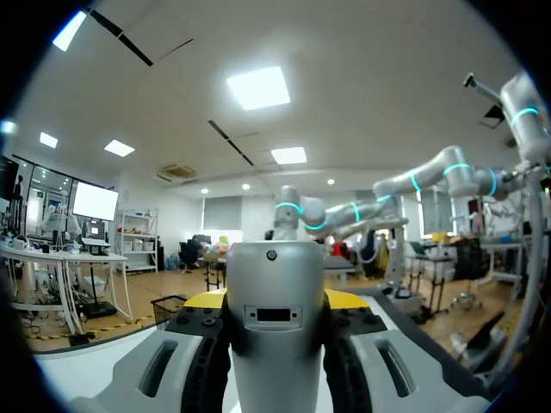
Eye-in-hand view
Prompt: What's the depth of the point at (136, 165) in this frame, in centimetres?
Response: Its depth is about 325.1 centimetres.

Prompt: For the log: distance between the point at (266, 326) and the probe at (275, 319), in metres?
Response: I'd say 0.006 metres.

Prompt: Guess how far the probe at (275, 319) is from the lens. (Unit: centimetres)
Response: It's 7.7 centimetres away.

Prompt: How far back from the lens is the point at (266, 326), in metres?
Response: Approximately 0.076 metres.

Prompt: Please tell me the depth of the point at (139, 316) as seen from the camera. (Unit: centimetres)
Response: Estimated at 143.2 centimetres.

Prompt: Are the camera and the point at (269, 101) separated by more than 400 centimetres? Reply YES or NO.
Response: NO

